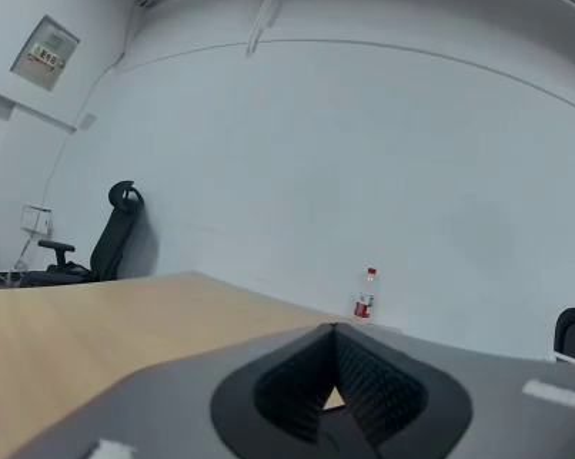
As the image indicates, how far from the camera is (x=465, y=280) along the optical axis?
704 millimetres

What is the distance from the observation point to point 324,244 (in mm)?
905

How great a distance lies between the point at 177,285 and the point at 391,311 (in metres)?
0.866

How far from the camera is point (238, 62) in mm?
1140

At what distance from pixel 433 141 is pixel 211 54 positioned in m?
1.489

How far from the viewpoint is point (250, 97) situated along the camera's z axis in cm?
108.2

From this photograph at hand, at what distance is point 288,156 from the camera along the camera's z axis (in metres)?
0.983

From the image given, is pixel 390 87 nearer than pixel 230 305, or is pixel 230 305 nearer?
pixel 230 305

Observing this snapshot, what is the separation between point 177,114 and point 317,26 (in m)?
1.018

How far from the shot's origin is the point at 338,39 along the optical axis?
0.958 meters

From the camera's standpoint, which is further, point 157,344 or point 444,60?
point 444,60

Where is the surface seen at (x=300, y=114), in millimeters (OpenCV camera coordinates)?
(46, -562, 983)

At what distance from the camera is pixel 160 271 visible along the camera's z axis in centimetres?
118.0

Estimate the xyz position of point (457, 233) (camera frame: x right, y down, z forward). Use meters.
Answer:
(0.707, 0.021, 0.729)

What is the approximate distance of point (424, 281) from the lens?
76.3 centimetres

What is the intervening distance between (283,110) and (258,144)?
0.704 feet

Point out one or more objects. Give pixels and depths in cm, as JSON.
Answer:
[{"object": "table", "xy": [211, 312], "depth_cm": 67.4}]

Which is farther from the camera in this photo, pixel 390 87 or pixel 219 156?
pixel 219 156
